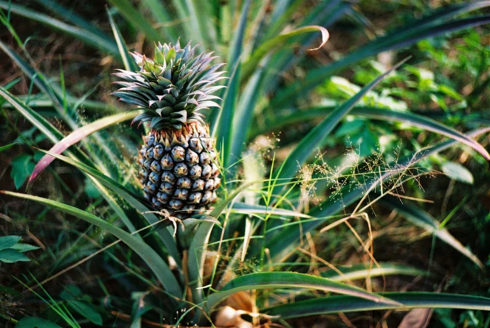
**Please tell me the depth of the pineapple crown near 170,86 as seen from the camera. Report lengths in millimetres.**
697 mm.

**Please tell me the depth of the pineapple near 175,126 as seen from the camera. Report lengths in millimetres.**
717 mm.

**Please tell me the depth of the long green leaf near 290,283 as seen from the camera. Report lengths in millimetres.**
679 mm.

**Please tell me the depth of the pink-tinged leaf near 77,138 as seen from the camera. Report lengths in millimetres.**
709 mm.

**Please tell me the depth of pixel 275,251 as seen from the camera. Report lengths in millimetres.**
883 mm.

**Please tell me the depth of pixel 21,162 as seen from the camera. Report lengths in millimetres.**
911 mm.

